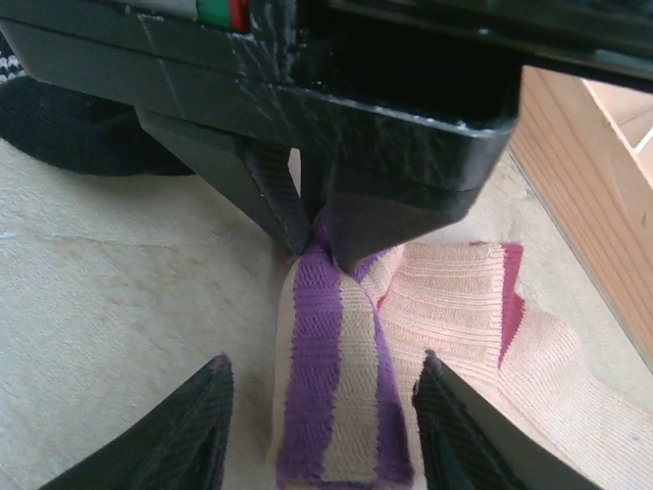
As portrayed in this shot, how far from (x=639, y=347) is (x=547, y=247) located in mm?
81

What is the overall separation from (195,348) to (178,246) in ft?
0.103

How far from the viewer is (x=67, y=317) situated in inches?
4.08

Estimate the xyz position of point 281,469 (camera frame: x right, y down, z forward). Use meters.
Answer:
(-0.010, 0.051, 0.090)

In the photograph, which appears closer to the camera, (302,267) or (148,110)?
(148,110)

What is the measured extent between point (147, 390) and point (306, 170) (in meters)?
0.074

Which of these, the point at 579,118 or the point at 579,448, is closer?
the point at 579,448

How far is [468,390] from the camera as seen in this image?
7.8 centimetres

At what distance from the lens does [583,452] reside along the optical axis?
169 mm

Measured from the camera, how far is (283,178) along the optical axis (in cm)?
8.0

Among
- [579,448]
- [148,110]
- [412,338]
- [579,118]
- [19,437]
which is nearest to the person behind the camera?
[148,110]

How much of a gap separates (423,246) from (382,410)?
0.077 m

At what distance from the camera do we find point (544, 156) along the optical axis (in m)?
0.219

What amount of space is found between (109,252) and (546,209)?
8.82 inches

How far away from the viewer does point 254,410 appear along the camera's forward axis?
0.388 ft

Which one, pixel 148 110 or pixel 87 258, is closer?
pixel 148 110

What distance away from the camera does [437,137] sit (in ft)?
0.147

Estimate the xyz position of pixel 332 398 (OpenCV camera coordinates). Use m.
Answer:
(0.002, 0.037, 0.094)

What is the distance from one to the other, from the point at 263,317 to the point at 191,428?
0.198ft

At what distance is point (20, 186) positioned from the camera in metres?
0.108

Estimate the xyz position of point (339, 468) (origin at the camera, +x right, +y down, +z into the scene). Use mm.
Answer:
(3, 50, 89)

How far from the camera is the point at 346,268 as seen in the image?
0.351 feet

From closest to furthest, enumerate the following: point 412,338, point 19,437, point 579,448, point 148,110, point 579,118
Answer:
point 148,110 → point 19,437 → point 412,338 → point 579,448 → point 579,118
